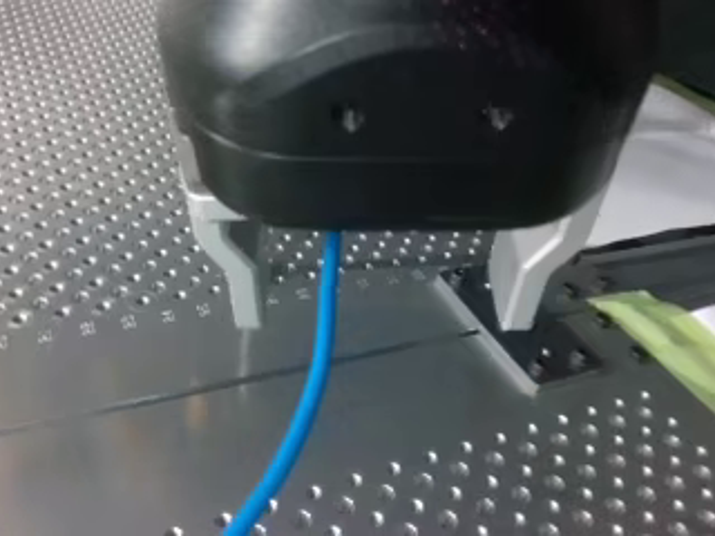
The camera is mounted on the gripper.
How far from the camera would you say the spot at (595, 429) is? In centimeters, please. Roughly 35.1 centimeters from the viewpoint.
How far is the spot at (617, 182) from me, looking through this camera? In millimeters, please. It's roughly 595 millimeters from the lens.
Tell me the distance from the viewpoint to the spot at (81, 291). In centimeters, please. Around 35.8 centimeters.
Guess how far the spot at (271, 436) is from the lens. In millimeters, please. Somewhere near 306 millimeters.
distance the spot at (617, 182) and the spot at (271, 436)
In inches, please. approx 16.4 inches
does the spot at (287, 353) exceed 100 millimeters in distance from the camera Yes.
